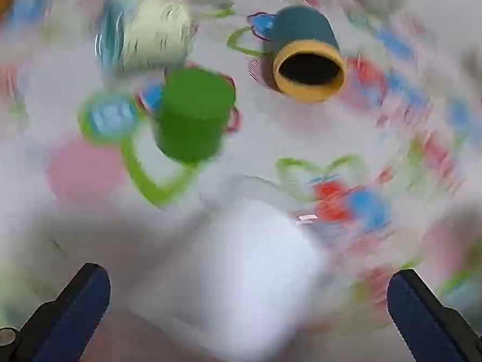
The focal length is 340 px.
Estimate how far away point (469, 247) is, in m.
0.262
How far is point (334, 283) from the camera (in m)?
0.210
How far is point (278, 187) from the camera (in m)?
0.246
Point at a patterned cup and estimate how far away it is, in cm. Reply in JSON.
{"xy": [153, 35], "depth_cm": 23.9}
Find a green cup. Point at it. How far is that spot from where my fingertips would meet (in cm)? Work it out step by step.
Where the fingertips would meet: at (245, 258), depth ≈ 13.1 cm
Green cup: at (194, 115), depth ≈ 20.5 cm
Forward = object depth - fingertip depth = 20.5 - 13.1 = 7.4 cm
Right of the fingertips ≈ -3.2 cm
Down from the fingertips ≈ -6.9 cm
Distance = √(forward² + right² + down²) = √(7.4² + (-3.2)² + (-6.9)²) = 10.6 cm
